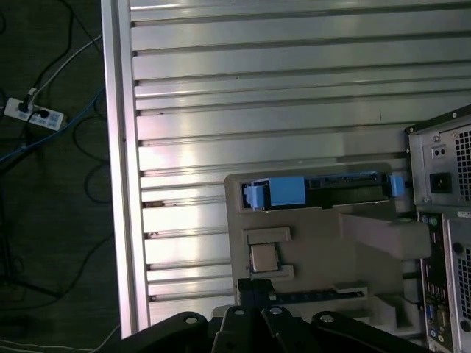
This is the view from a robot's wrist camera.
shallower of the disk and the grey holder - The disk.
required jaw opening for the processor chip - 3.3 cm.
camera depth of the processor chip - 35.9 cm.
estimated 3D distance, the disk at pixel column 317, row 192 to the grey holder at pixel column 323, row 250 - 17.4 cm.
